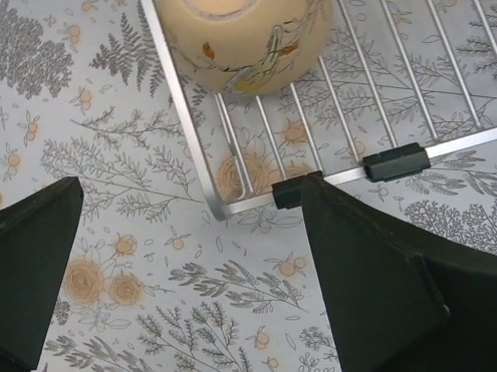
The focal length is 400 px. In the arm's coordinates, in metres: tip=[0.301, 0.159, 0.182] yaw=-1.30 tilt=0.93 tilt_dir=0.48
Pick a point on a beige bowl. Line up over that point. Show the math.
Beige bowl: at (246, 5)
Spot straight below the gripper: (248, 166)
Offset right in the picture ≈ 0.013 m
Offset up in the picture ≈ 0.088 m
Picture right, in the arm's axes = (cos(yaw), sin(yaw)) = (cos(-1.30), sin(-1.30)) = (0.267, -0.964)
Picture up, in the arm's axes = (-sin(yaw), cos(yaw)) = (0.964, 0.267)
Move = offset right · picture right + offset up · picture up = 0.013 · (0.267, -0.964) + 0.088 · (0.964, 0.267) = (0.088, 0.011) m
Target = tip + move = (0.301, 0.159) + (0.088, 0.011) = (0.389, 0.170) m
Distance to move = √(0.088² + 0.011²) = 0.089 m
Lined up before moving (within 0.02 m)? 0.089 ≥ 0.02, so no
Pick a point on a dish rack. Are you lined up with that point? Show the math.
Dish rack: at (402, 160)
Spot straight below the gripper: (248, 166)
Offset right in the picture ≈ 0.090 m
Offset up in the picture ≈ 0.008 m
Picture right, in the arm's axes = (cos(yaw), sin(yaw)) = (cos(-1.30), sin(-1.30)) = (0.267, -0.964)
Picture up, in the arm's axes = (-sin(yaw), cos(yaw)) = (0.964, 0.267)
Move = offset right · picture right + offset up · picture up = 0.090 · (0.267, -0.964) + 0.008 · (0.964, 0.267) = (0.032, -0.085) m
Target = tip + move = (0.301, 0.159) + (0.032, -0.085) = (0.333, 0.074) m
Distance to move = √(0.032² + (-0.085)²) = 0.091 m
Lined up (within 0.02 m)? 0.091 ≥ 0.02, so no
